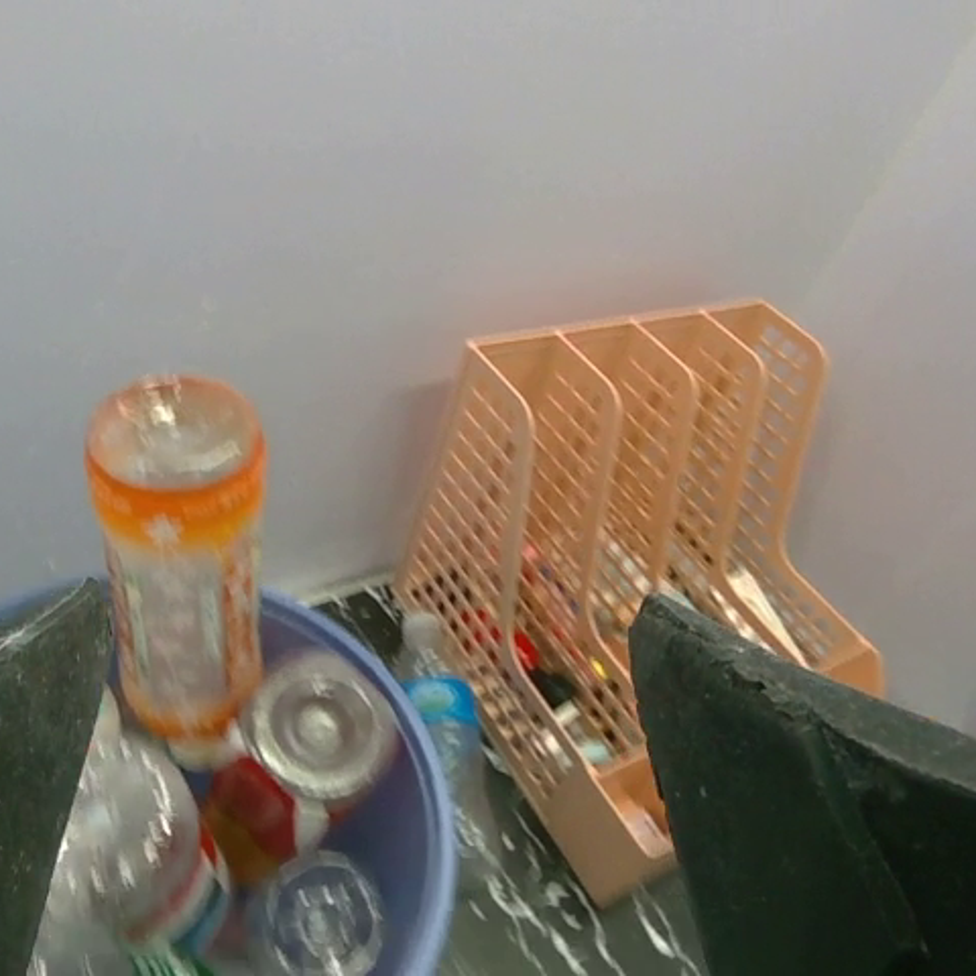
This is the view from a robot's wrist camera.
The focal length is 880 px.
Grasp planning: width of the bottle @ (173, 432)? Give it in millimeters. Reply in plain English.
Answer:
The bottle @ (173, 432) has a width of 58 millimeters.
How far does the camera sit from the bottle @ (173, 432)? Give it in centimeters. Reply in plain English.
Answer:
The bottle @ (173, 432) sits 31.5 centimeters from the camera.
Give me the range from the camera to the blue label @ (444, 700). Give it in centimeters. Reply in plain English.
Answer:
The z-distance from the camera to the blue label @ (444, 700) is 66.2 centimeters.
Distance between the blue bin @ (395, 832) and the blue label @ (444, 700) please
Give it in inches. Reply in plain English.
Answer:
A string stretched from the blue bin @ (395, 832) to the blue label @ (444, 700) would measure 10.6 inches.
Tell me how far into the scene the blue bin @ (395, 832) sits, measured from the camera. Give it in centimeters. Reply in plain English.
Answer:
Measured from the camera, the blue bin @ (395, 832) is 39.8 centimeters away.
